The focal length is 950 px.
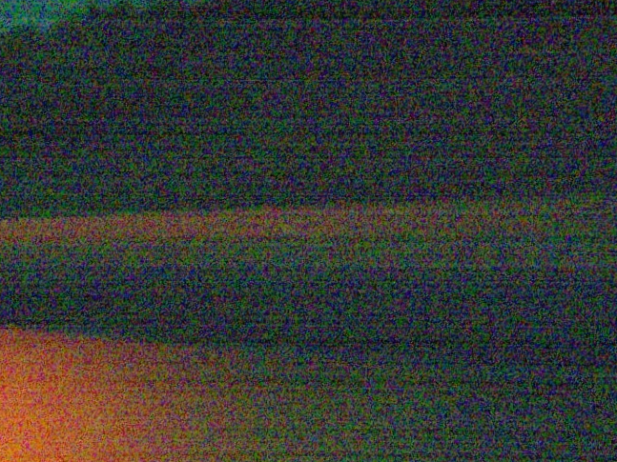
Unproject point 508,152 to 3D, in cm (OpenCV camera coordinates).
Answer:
(609, -233, 2977)

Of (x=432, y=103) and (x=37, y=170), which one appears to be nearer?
(x=432, y=103)

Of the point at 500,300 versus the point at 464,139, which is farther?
the point at 464,139

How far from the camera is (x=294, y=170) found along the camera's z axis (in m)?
34.6

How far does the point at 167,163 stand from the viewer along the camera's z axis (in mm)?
40240

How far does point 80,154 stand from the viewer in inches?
1824

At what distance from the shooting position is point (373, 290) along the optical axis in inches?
173

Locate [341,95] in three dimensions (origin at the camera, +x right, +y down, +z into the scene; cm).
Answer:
(131, -535, 3887)

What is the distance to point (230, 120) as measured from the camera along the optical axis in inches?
1660

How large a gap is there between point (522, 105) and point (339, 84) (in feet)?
33.9

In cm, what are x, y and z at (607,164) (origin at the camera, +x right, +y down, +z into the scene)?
(821, -179, 2692)

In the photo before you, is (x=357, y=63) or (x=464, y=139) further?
(x=357, y=63)

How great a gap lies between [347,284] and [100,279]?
5.92ft

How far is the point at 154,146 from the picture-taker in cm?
4305

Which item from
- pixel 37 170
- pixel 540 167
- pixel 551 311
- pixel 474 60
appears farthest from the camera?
pixel 37 170

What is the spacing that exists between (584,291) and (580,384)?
179cm

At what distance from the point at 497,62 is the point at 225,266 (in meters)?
32.4

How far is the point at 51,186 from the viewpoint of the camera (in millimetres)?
43807

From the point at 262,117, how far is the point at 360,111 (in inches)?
223

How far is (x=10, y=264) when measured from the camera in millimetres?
6157

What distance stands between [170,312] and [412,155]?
90.6 feet

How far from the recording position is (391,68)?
3978cm

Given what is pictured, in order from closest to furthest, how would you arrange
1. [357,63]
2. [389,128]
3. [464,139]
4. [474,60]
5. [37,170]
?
[464,139]
[389,128]
[474,60]
[357,63]
[37,170]
